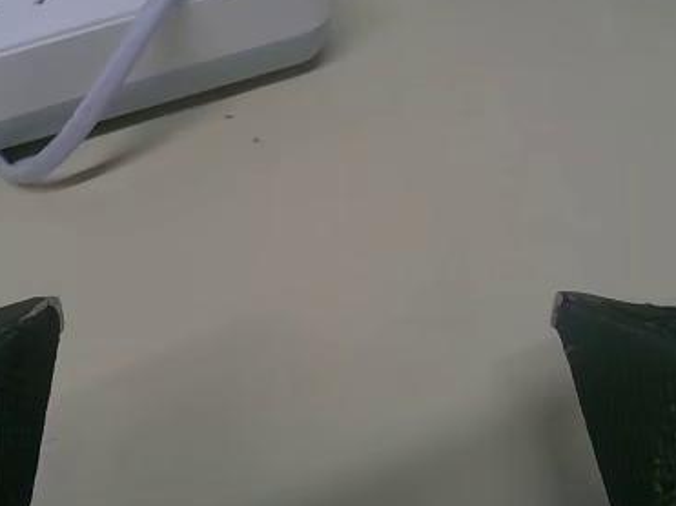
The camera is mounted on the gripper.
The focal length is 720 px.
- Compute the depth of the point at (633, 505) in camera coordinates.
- about 8.6 cm
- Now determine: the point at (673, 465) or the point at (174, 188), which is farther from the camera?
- the point at (174, 188)
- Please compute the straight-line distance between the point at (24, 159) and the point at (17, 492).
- about 13.1 cm
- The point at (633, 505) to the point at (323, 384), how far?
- about 5.6 cm
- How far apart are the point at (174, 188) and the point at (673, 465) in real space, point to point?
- about 13.1 cm
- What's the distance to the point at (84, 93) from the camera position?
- about 18.3 cm
